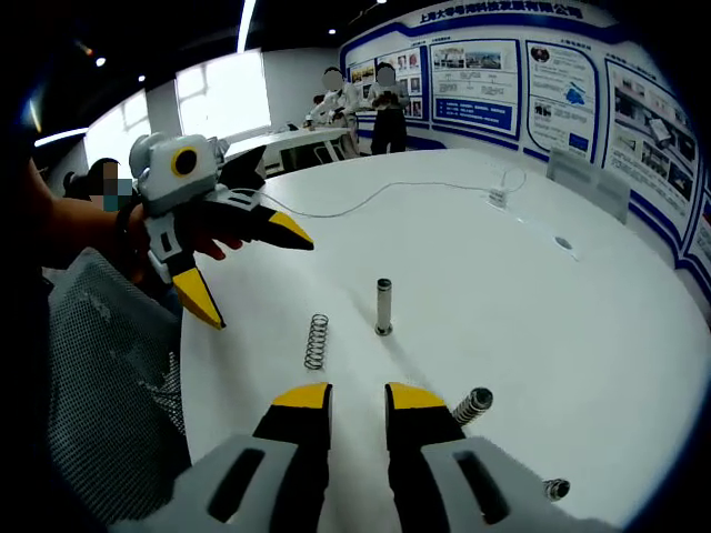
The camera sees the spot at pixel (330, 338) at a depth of 21 centimeters.
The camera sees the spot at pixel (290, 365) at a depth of 19 centimeters.
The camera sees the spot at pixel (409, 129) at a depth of 278 centimeters.
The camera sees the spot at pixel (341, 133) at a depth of 191 centimeters.
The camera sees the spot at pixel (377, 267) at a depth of 28 centimeters.
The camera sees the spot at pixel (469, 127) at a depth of 196 centimeters.
